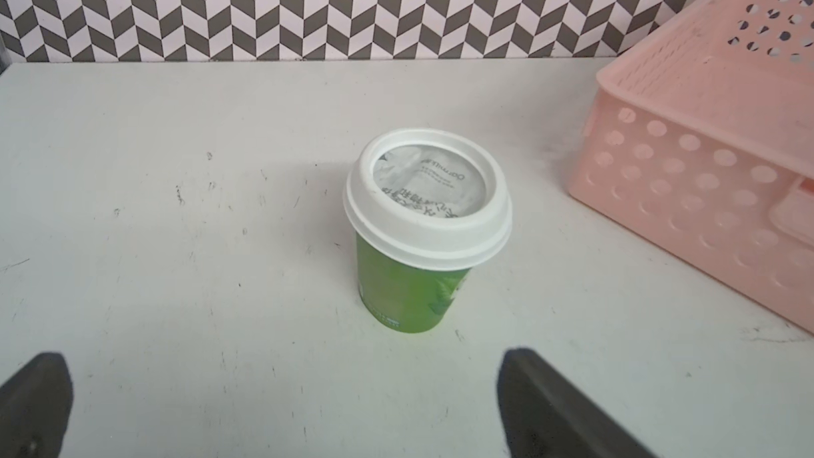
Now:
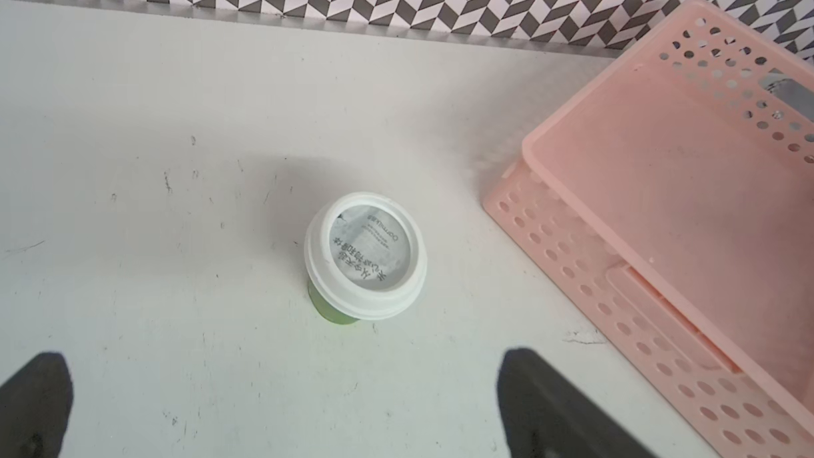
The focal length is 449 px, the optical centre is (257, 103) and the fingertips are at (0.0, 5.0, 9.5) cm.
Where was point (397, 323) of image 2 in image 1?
[490, 324]
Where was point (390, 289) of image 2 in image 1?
[467, 221]
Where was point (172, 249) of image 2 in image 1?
[183, 259]
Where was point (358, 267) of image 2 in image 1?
[418, 207]
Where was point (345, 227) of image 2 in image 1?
[392, 175]
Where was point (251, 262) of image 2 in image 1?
[282, 268]
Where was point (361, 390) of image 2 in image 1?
[457, 418]
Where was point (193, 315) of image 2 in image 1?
[209, 330]
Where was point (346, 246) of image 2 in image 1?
[398, 192]
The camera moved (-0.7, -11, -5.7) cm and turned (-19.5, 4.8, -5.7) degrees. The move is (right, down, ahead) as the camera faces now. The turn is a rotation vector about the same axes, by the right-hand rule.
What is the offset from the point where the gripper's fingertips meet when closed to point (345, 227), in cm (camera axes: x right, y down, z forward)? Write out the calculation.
In image 1: (392, 175)
Lens distortion: small
Without the rotation = (392, 175) rotated by (19.5, -4.8, 5.7) degrees = (352, 32)
Parallax in y = 32 - 227 = -195 px
Pixels from centre = 32 - 103 = -71 px
Depth = (focal length * move down - pixels from centre * move ahead) / parallax = (449 * (-11) - (-71) * (-5.7)) / (-195) = (-4939 - 404.7) / (-195) = -5343.7 / (-195) = 27.4 cm
Right of the camera: about 5.3 cm
Down from the camera: about 7.0 cm
From the fingertips = (right, down, depth) - fingertips = (5.3, 7.0, 27.4) - (0.0, 5.0, 9.5) = (5.3, 2.0, 17.9) cm
Between the fingers? no
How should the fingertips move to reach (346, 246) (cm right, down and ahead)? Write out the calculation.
In image 1: (398, 192)
Lens distortion: small
Without the rotation = (398, 192) rotated by (19.5, -4.8, 5.7) degrees = (354, 49)
Parallax in y = 49 - 246 = -197 px
Pixels from centre = 49 - 103 = -54 px
Depth = (focal length * move down - pixels from centre * move ahead) / parallax = (449 * (-11) - (-54) * (-5.7)) / (-197) = (-4939 - 307.8) / (-197) = -5246.8 / (-197) = 26.6 cm
Right of the camera: about 5.2 cm
Down from the camera: about 7.9 cm
From the fingertips = (right, down, depth) - fingertips = (5.2, 7.9, 26.6) - (0.0, 5.0, 9.5) = (5.2, 2.9, 17.1) cm
Between the fingers? no
